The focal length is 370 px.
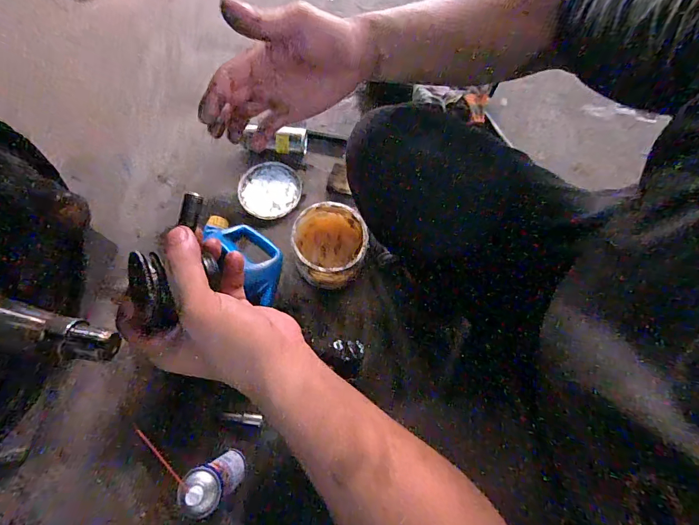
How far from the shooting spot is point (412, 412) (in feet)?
2.337

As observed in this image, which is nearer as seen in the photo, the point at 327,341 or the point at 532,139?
the point at 327,341

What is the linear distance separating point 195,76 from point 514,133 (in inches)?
42.09

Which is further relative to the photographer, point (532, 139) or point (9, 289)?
point (532, 139)

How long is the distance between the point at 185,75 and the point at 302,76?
3.870 feet

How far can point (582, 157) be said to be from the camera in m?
0.990

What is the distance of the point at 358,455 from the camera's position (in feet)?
0.799

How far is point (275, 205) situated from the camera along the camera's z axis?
2.902 feet

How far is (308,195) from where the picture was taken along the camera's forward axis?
0.905 meters

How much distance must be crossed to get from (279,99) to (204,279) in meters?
0.200

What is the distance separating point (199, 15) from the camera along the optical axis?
1264 millimetres

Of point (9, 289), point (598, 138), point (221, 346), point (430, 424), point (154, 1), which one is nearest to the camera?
point (221, 346)

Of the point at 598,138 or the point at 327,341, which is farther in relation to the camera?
the point at 598,138

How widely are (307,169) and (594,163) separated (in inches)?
29.49

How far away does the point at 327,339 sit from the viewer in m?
0.795

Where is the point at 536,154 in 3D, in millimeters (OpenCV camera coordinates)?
(505, -294, 1018)

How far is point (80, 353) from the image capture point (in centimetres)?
29.2

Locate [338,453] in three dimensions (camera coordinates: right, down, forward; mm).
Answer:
(-8, 121, 240)

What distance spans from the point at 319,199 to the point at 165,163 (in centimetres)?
39.7

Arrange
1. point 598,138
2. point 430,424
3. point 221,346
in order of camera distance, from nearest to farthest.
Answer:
1. point 221,346
2. point 430,424
3. point 598,138

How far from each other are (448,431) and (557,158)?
76.7cm

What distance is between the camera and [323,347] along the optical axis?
78.4 centimetres

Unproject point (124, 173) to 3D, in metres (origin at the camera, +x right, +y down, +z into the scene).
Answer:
(-0.535, -0.211, 0.839)
